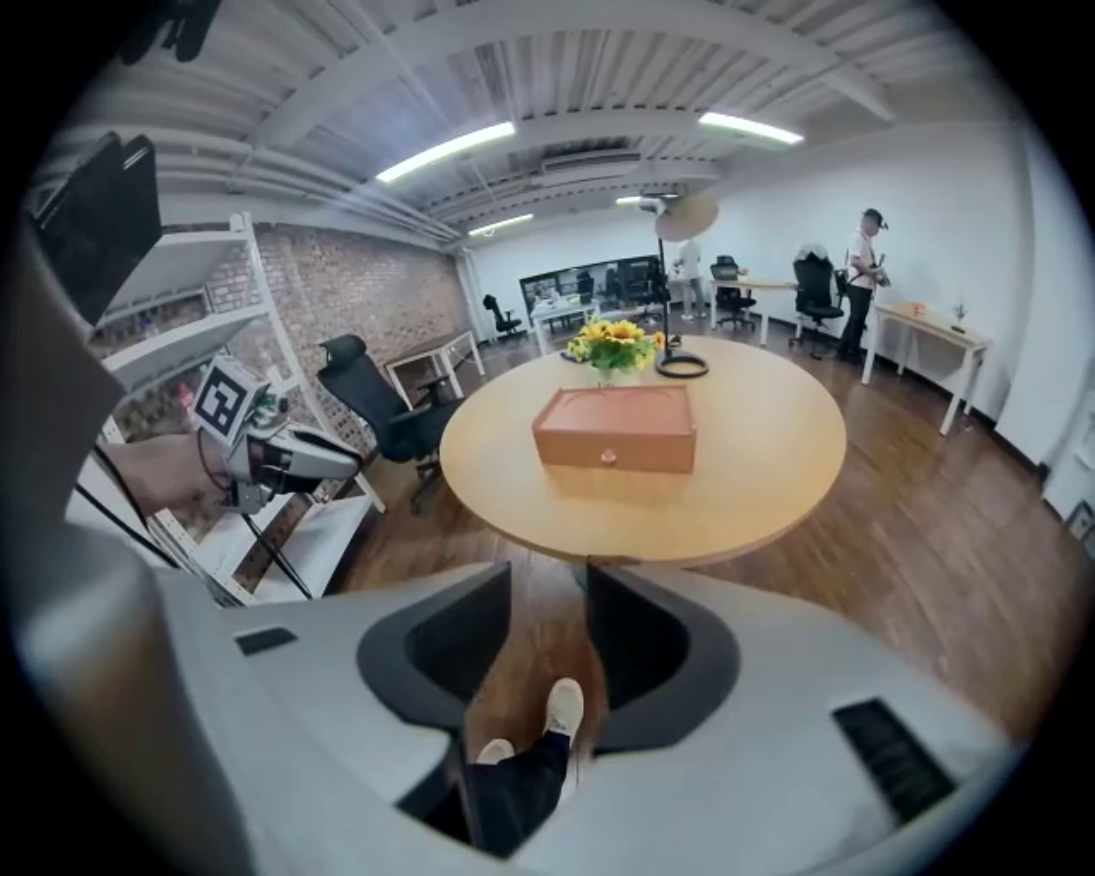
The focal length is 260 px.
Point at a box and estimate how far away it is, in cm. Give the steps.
Position in the image: (615, 428)
Opposite edges: (532, 429), (695, 429)
Size in pixels = 695 − 532 = 163 px
Actual size ≈ 23.2 cm
Depth = focal length × actual size / size in pixels = 260 × 23.2 / 163 = 37.0 cm
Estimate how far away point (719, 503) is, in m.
0.28
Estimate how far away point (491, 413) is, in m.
0.66
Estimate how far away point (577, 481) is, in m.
0.37
